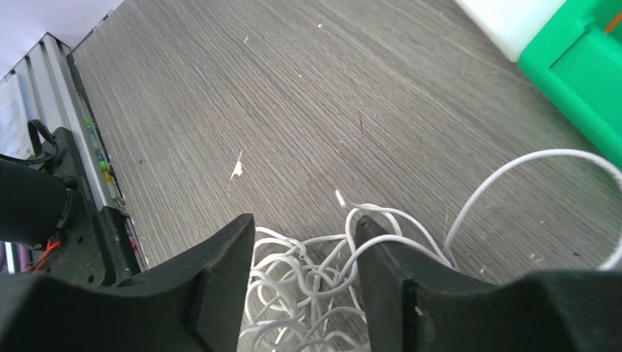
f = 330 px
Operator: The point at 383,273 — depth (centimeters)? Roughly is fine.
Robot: Around 9 cm.
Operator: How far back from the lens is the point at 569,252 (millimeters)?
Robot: 147 mm.
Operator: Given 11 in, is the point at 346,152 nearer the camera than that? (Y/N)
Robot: Y
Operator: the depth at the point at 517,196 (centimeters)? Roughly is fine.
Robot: The camera is 16 cm from the point at 517,196.
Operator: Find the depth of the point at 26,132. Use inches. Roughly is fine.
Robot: Depth: 15 in.
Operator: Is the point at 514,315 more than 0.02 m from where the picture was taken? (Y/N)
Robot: Y
